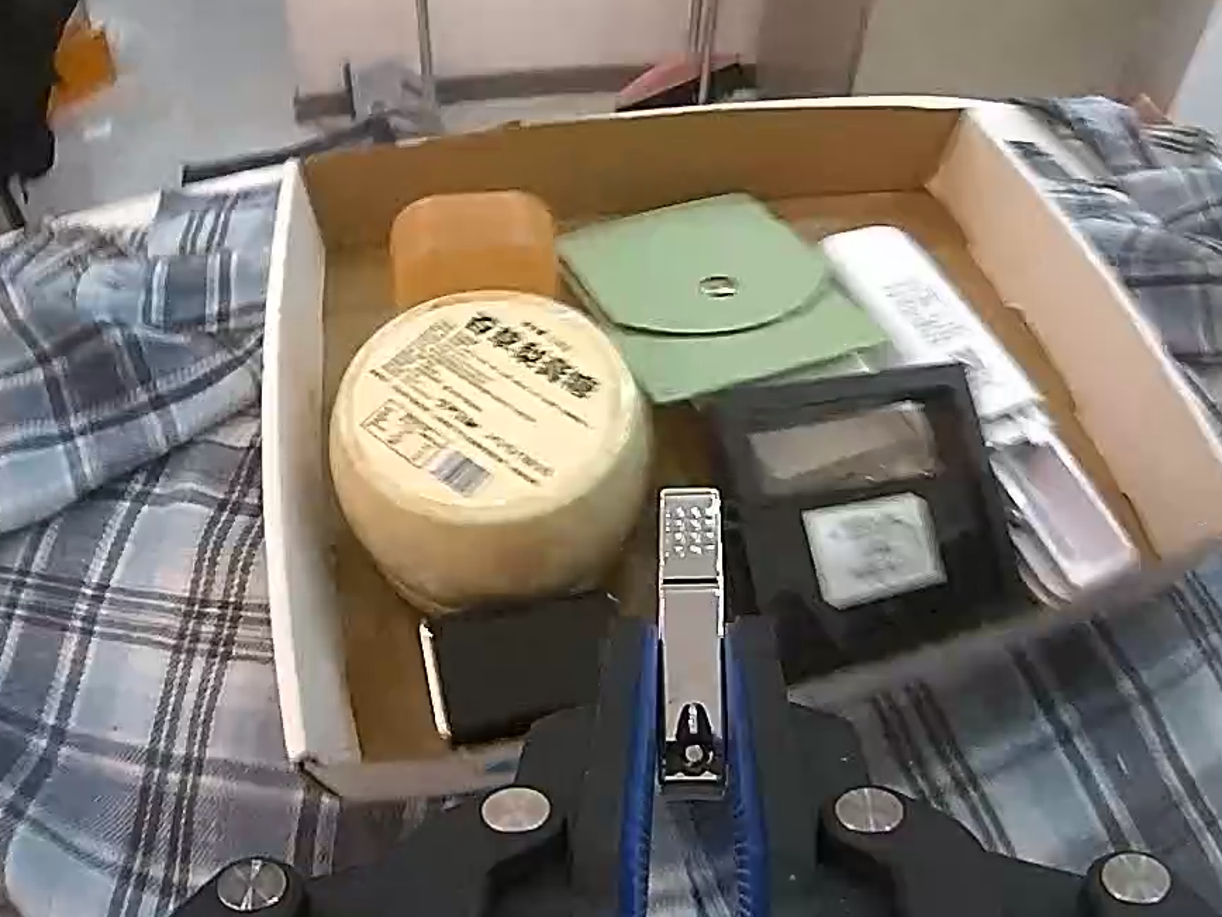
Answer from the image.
Does the cardboard box at <1097, 297> lie farther from the camera than the nail clipper, or closer to it?
Answer: Farther
Which side of the image would the black case at <865, 516> move toward on its way to the cardboard box at <1097, 297>, the left or the right?
Answer: Right
To reach the orange container at <470, 241>, does the green pouch need to go left or right, judging by the image?
Answer: Left
To get to the green pouch in this view, which way must the round tub at <492, 438> slide, left or right?
Answer: Right
Someone wants to drag the nail clipper to the round tub at <492, 438>. Do they drag it right or left in the picture?
Answer: Left
does moving the nail clipper to the orange container at <470, 241> mean bringing it closer to the camera or farther from the camera?
Answer: Farther
The green pouch is staying where it is; to get the nail clipper there, must it go farther from the camera or closer to it?
Answer: Farther
Is the round tub at <492, 438> wider than 5 cm across? Return a boolean.
Answer: True
